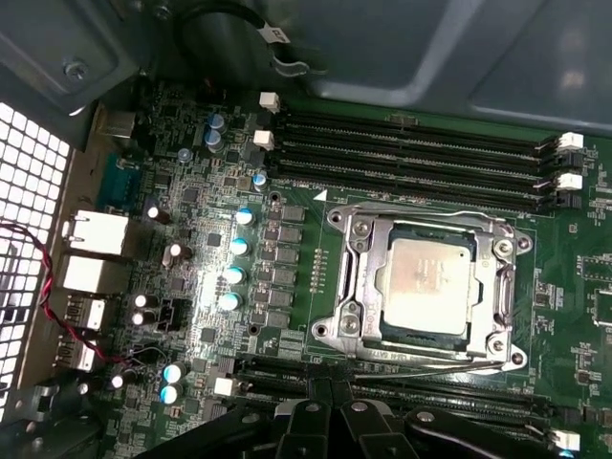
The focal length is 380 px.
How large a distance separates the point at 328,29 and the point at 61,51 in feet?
0.33

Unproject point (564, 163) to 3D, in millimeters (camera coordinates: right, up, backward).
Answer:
(123, 34, -177)

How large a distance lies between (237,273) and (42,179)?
8.7 cm

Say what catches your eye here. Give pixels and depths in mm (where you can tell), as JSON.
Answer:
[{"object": "silver cpu cover", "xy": [360, 278], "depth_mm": 180}, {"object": "thin wire lever", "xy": [424, 373]}]

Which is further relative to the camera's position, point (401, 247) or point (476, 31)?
point (401, 247)

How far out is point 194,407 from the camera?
0.18 m

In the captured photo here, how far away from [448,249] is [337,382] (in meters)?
0.09

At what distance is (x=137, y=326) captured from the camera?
18.2 centimetres

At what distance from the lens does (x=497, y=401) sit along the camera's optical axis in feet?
0.57

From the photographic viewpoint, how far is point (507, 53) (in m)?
0.15

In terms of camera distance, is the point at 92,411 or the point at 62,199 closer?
the point at 62,199

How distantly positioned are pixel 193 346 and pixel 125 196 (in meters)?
0.08

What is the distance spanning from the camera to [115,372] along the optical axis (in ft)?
0.58

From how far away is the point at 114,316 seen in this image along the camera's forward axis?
180mm

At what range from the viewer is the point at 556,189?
0.18 meters

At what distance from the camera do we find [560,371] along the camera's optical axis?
0.18 m

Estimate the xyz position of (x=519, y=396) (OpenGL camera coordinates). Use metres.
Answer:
(0.099, -0.075, -0.174)

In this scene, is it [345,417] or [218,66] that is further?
[218,66]
